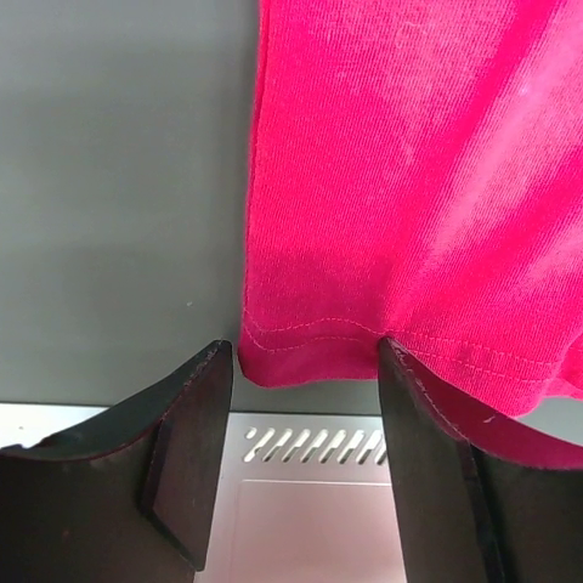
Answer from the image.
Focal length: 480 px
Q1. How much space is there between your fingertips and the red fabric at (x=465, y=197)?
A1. roughly 68 millimetres

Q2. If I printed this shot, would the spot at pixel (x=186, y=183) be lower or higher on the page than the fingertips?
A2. higher

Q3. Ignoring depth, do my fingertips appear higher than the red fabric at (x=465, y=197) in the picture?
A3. no

